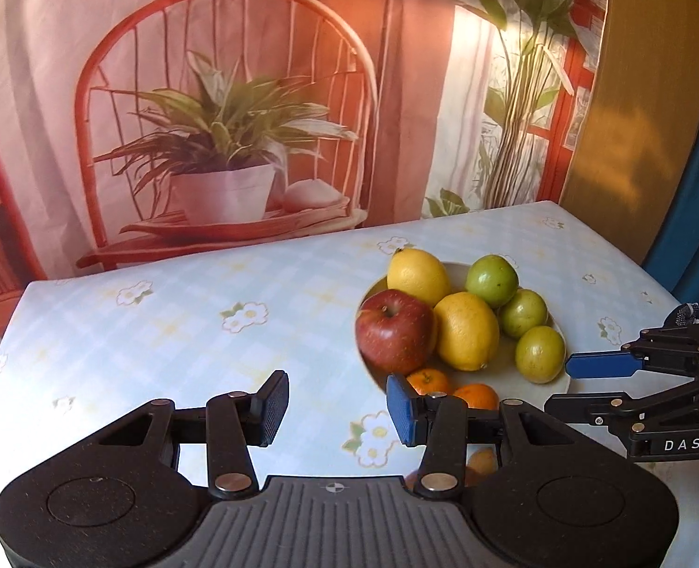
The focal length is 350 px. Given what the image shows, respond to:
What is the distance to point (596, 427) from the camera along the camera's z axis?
23.3cm

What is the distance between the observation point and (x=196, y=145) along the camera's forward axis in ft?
1.280

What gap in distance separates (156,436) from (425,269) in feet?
0.836

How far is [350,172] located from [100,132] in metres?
0.354

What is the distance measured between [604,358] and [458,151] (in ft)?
1.468

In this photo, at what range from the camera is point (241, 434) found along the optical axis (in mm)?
77

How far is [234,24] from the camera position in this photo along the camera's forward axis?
30.7 cm

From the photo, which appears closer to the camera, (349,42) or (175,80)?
(175,80)

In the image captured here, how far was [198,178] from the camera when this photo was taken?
1.376ft

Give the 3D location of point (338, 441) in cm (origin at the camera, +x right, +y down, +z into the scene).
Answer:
(-0.7, 11.0, 22.9)

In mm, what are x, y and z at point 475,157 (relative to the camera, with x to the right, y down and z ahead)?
(222, -222, 563)

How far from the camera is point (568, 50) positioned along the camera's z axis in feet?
1.497

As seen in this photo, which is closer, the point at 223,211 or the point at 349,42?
the point at 349,42

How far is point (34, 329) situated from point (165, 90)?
31.7cm

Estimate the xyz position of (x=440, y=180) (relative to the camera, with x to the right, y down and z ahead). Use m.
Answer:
(0.157, -0.178, 0.575)

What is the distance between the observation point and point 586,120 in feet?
1.876

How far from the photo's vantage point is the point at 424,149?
52.3 cm

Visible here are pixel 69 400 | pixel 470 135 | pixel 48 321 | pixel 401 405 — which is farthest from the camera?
pixel 470 135

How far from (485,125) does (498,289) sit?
0.388 metres

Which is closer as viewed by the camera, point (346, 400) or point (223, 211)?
point (346, 400)

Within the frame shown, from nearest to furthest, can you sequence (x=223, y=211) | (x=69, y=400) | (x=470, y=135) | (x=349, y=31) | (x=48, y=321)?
1. (x=69, y=400)
2. (x=48, y=321)
3. (x=349, y=31)
4. (x=223, y=211)
5. (x=470, y=135)

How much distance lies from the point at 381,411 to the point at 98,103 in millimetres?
456

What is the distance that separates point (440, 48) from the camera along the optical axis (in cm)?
41.1
